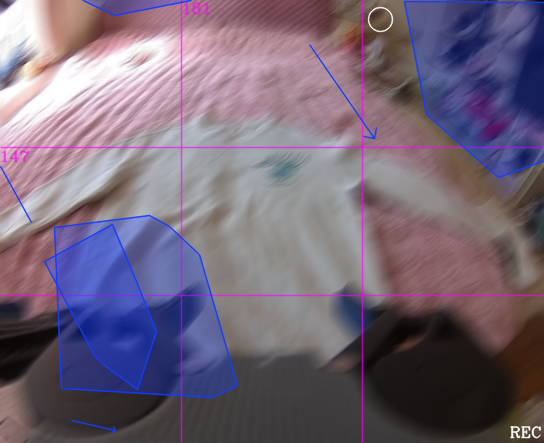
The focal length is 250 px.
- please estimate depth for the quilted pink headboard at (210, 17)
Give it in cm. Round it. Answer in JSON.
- {"value_cm": 144}
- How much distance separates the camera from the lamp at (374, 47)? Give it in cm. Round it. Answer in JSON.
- {"value_cm": 122}
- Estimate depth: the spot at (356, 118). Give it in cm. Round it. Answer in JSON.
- {"value_cm": 73}
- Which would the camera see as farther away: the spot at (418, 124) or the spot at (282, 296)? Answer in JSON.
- {"value": "spot at (418, 124)"}
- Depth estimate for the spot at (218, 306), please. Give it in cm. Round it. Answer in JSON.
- {"value_cm": 32}
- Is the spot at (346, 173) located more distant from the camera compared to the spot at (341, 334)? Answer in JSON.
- {"value": true}
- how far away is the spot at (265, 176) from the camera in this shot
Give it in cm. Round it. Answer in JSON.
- {"value_cm": 49}
